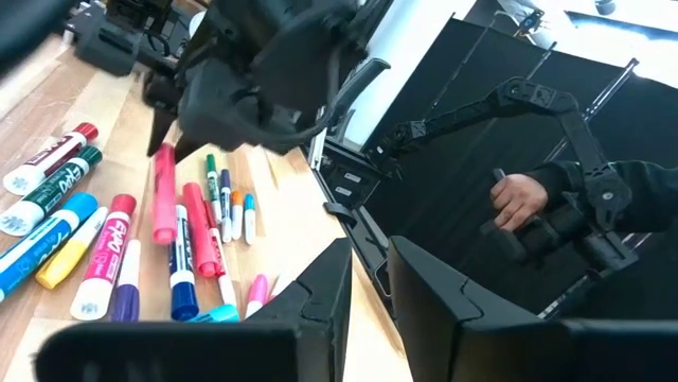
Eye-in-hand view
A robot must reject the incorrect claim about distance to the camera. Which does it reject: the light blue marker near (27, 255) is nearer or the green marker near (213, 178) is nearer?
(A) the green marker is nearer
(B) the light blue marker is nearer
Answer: (A)
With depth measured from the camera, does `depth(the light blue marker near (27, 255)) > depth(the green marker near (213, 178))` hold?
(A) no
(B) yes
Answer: (A)
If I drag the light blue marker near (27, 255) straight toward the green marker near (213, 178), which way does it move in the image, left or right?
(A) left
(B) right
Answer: (B)
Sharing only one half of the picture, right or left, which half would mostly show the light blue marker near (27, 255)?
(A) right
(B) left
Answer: (B)
